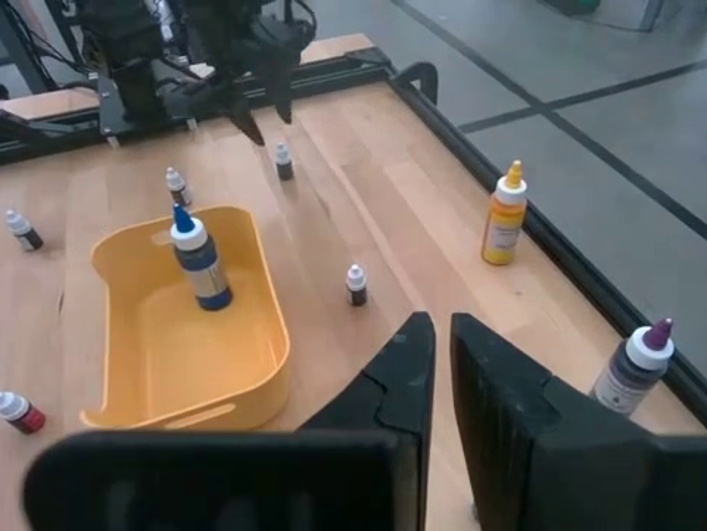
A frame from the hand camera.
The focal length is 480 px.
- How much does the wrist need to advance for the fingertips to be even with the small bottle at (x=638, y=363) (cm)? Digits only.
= 19.0
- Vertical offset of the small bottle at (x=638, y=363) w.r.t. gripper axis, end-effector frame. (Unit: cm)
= down 12.4
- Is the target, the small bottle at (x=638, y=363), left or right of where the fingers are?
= right
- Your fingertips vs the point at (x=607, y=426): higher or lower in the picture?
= higher
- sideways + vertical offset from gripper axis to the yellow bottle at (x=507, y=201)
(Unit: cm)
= right 9.7 / down 4.7
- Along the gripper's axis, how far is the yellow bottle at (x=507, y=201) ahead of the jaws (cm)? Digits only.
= 34.7
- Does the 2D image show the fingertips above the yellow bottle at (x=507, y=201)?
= no
